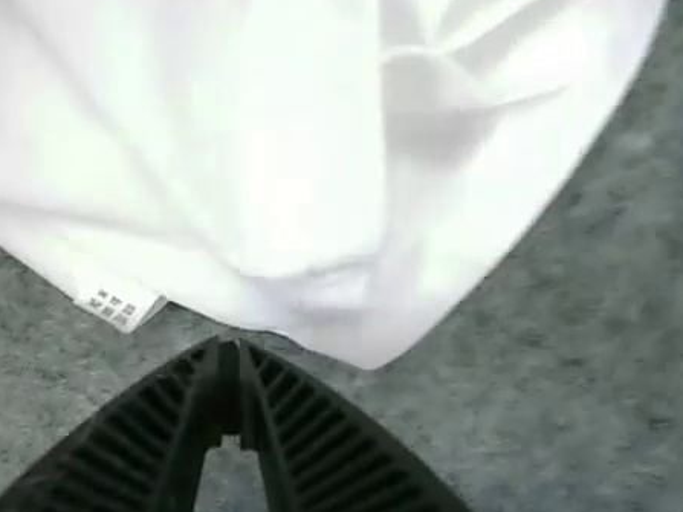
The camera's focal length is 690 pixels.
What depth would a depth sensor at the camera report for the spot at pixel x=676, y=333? It's 0.184 m away.
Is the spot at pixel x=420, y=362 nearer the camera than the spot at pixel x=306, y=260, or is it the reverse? Looks like the spot at pixel x=306, y=260.
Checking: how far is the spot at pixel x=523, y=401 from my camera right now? Close to 0.190 m.
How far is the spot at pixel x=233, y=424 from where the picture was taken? I'd estimate 0.128 m.
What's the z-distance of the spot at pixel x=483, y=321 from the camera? Around 0.179 m.
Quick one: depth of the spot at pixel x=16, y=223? It's 0.152 m away.
